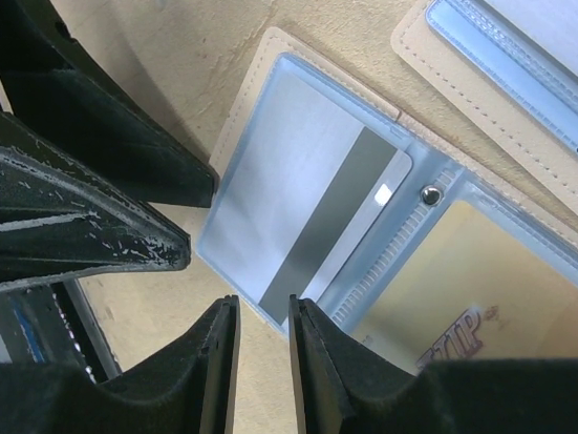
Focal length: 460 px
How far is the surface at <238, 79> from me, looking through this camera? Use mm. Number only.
181
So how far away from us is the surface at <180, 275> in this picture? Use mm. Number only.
228
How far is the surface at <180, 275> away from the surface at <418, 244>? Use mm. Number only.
126
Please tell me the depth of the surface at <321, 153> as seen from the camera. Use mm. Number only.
158
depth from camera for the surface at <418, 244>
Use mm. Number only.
149
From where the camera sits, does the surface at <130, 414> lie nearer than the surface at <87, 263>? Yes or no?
yes
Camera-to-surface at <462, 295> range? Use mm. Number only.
142
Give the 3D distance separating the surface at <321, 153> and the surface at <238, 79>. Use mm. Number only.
51
